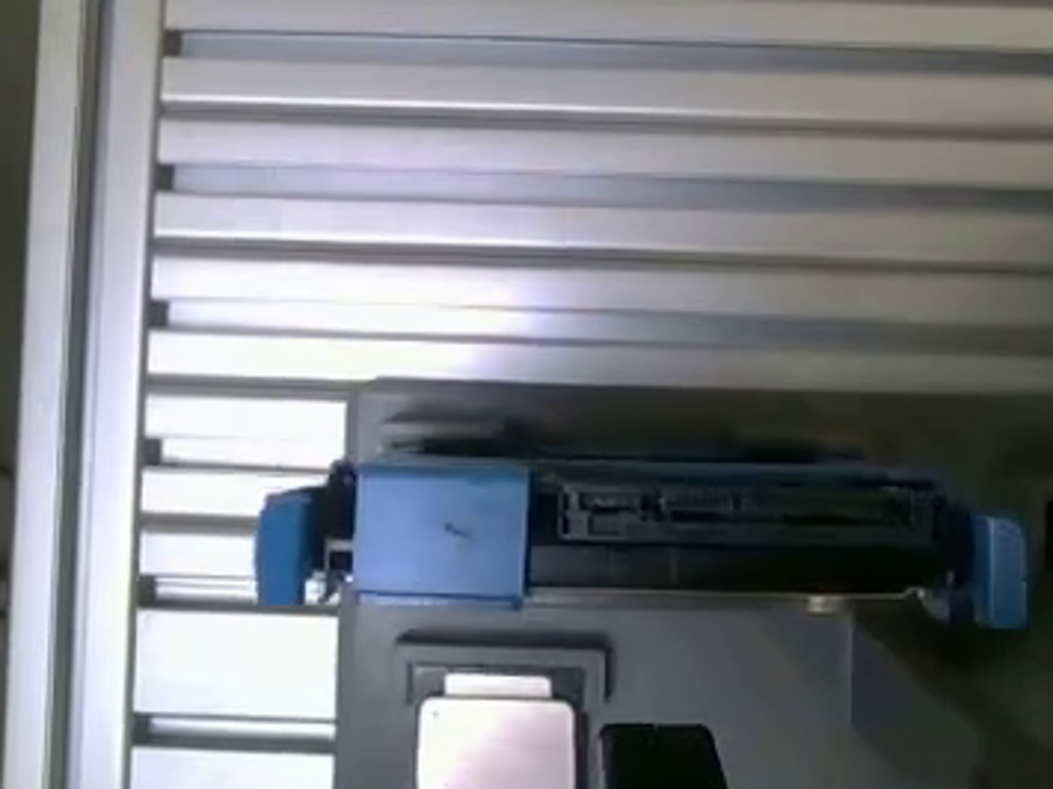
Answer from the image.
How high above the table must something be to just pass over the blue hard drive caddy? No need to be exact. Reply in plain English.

Measured up from the table, the highest point of the blue hard drive caddy is at 17 centimetres.

